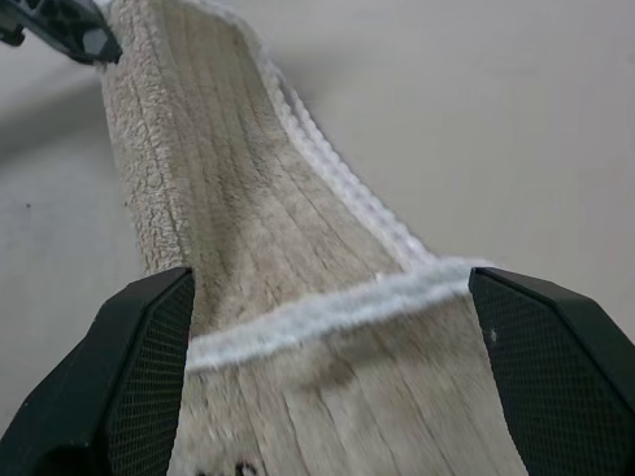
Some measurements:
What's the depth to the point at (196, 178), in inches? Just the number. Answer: 8.9
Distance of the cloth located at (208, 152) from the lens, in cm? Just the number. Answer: 23.8
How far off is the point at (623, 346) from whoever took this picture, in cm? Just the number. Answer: 7.2
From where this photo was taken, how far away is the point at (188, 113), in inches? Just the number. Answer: 9.3
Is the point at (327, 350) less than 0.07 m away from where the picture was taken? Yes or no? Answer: no
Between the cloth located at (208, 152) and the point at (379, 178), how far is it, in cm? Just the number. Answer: 8.2
